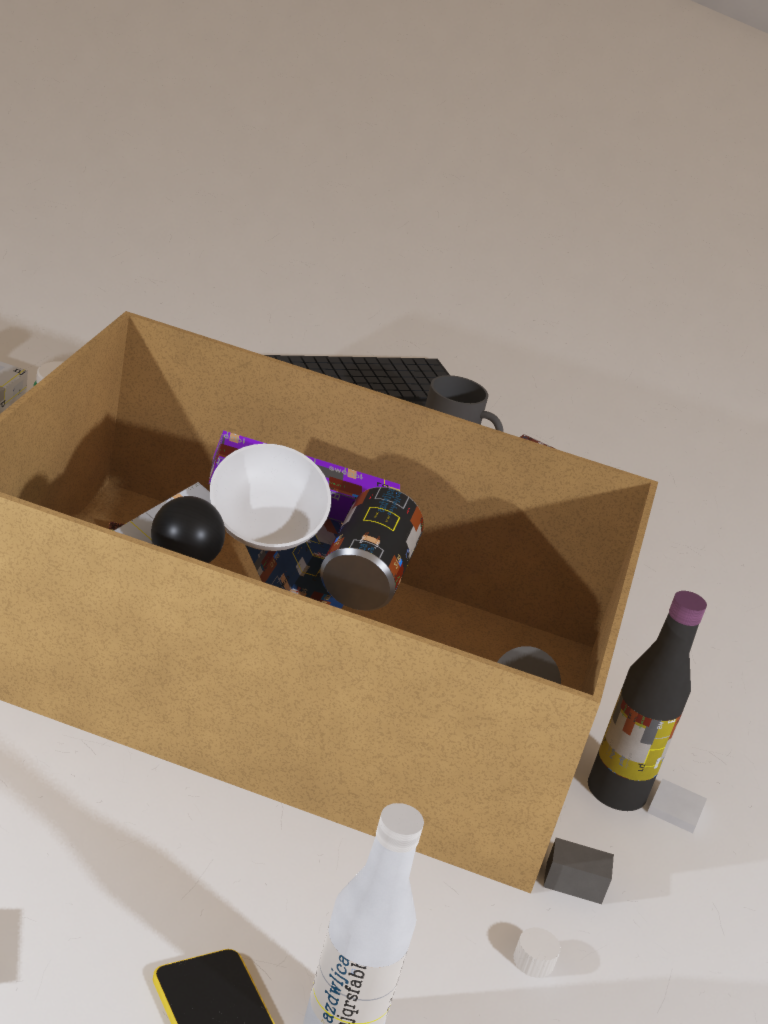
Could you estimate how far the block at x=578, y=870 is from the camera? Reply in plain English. Somewhere near 129 cm.
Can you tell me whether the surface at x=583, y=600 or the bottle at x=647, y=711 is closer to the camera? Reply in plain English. The bottle at x=647, y=711 is nearer.
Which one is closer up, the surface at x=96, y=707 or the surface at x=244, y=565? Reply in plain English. I'd say the surface at x=96, y=707.
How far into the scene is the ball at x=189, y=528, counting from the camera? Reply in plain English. That's 130 cm.
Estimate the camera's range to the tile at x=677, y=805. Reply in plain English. 142 cm or so.
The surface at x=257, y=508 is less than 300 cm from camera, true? Yes.
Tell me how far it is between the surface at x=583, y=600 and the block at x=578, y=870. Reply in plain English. About 38 cm, straight-line.
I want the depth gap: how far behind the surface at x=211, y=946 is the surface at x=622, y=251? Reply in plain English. Something like 155 cm.
